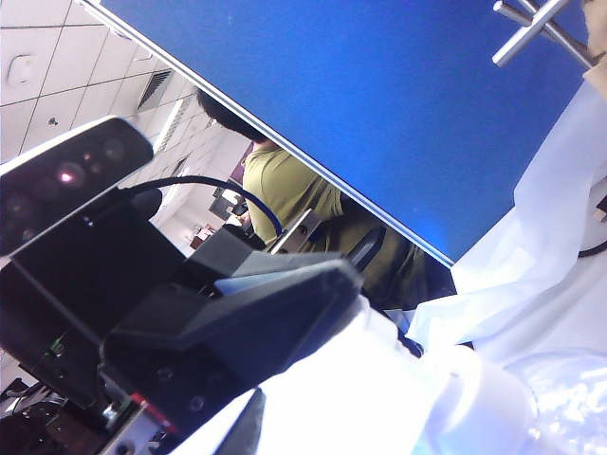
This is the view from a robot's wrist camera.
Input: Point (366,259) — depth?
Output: Around 31.1 in
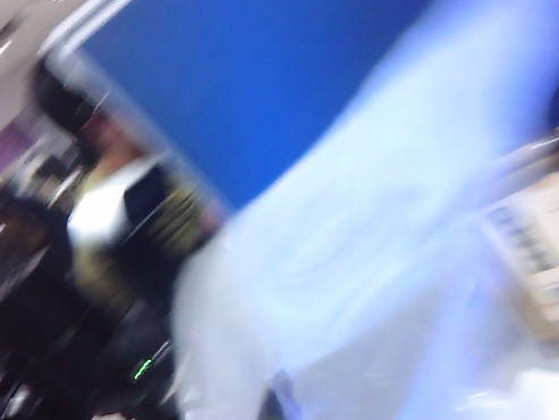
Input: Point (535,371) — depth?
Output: Around 16.3 in
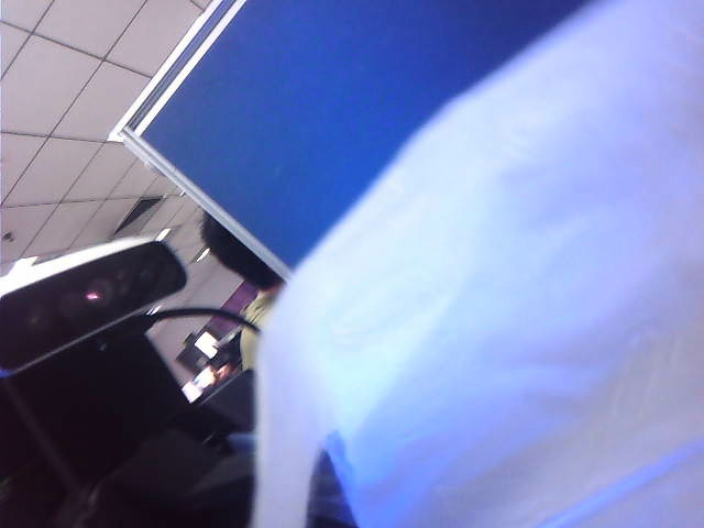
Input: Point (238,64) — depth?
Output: Around 16.8 in
